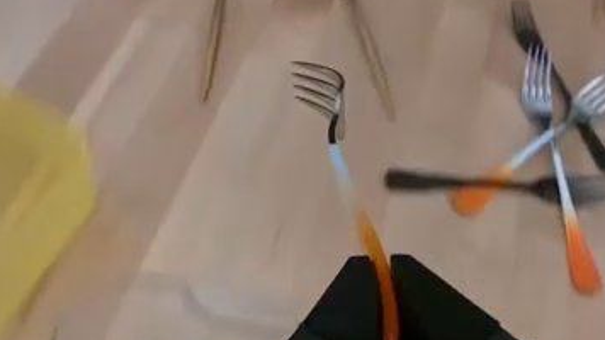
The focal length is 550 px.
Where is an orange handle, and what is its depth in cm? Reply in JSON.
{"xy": [580, 255], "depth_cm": 39.6}
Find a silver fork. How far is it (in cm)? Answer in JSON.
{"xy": [537, 63], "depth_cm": 47.6}
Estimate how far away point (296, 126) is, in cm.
41.3
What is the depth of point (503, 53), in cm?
48.1
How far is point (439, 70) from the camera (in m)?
0.460
